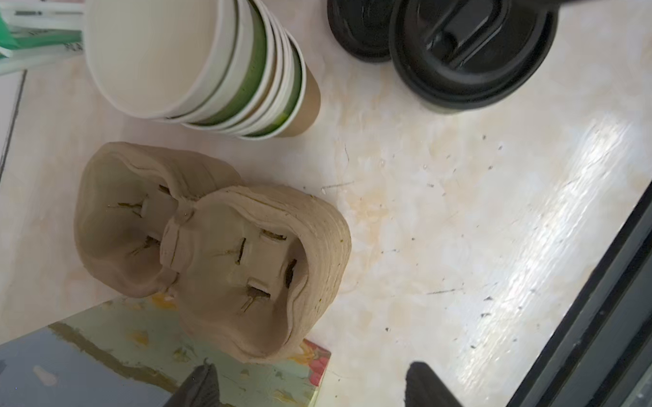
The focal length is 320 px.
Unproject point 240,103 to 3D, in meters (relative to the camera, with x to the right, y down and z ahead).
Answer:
(-0.049, -0.054, 0.184)

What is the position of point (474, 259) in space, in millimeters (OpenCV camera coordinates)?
(136, 48, 307)

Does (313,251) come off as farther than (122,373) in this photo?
No

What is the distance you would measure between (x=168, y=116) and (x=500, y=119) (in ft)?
0.891

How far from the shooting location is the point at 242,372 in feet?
0.908

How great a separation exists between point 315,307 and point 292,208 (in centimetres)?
6.6

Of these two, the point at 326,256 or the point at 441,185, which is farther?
the point at 441,185

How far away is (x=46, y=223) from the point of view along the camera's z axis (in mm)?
442

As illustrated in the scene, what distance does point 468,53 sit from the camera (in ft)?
0.601

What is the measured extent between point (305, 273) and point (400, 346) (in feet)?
0.562

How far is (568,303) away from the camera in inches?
11.48

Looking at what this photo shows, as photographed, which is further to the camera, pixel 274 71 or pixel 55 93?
pixel 55 93

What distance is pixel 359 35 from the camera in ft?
0.977

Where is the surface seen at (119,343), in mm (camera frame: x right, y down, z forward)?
(-171, 108, 258)

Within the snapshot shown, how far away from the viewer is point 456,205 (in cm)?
30.8

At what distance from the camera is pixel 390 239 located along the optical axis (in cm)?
32.4

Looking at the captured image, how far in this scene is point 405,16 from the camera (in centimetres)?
19.5

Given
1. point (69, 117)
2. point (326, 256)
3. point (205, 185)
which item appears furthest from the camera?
point (69, 117)

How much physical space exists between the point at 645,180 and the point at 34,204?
69.9 cm

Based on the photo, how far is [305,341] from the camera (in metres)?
0.347

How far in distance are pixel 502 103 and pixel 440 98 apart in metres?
0.125

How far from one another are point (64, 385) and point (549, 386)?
0.384 m

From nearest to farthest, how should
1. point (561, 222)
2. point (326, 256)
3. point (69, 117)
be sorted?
point (326, 256) < point (561, 222) < point (69, 117)
